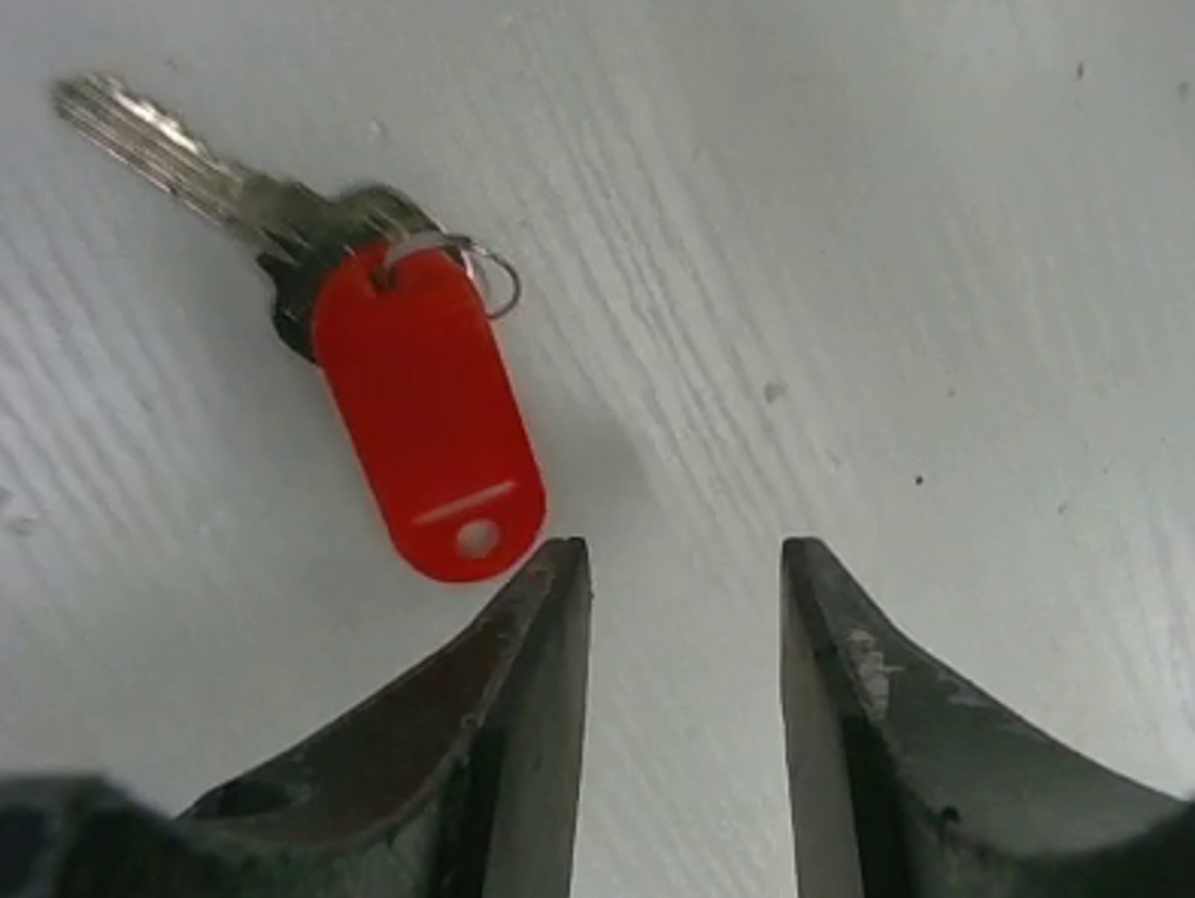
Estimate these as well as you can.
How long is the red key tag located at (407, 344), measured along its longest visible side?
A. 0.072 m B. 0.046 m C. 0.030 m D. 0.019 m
B
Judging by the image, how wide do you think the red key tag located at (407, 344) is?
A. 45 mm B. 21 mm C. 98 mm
B
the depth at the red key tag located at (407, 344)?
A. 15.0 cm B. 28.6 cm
A
